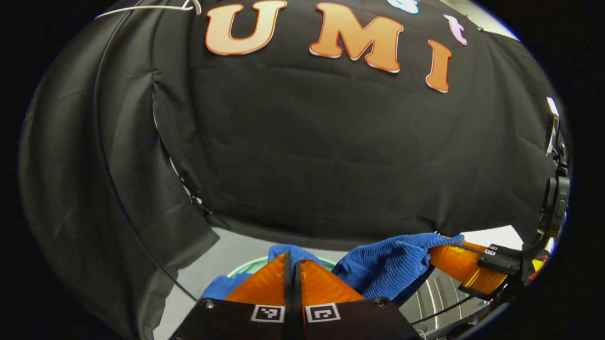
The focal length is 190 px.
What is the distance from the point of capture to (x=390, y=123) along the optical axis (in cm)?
66.8

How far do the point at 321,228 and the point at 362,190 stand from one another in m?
0.379

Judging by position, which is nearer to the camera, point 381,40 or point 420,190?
point 381,40

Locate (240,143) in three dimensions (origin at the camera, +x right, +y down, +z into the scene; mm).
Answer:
(-289, -140, 820)

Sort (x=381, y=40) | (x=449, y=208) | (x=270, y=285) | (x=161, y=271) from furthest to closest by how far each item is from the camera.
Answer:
(x=449, y=208)
(x=161, y=271)
(x=381, y=40)
(x=270, y=285)

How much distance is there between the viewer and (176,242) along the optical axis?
2.481 feet

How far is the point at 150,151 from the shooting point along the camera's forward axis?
2.109 ft

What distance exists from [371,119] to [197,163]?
0.865 m

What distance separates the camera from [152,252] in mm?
607

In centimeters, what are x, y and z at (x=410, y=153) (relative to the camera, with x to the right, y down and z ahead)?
(47.5, -8.2, 71.1)

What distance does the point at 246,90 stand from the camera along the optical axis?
27.02 inches

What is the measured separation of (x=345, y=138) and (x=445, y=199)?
2.238ft

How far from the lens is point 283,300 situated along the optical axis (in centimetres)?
7.8

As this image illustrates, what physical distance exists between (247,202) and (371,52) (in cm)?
102.0

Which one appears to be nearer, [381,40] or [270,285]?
[270,285]

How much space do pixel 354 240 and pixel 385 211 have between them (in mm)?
319

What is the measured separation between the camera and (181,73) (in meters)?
0.596

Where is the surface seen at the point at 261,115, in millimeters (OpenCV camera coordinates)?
(-172, -262, 743)

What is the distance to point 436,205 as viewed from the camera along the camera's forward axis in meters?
0.810

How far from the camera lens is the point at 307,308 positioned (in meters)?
0.069

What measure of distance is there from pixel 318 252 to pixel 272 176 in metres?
0.601

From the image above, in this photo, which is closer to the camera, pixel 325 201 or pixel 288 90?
pixel 288 90

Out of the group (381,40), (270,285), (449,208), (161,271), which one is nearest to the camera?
(270,285)
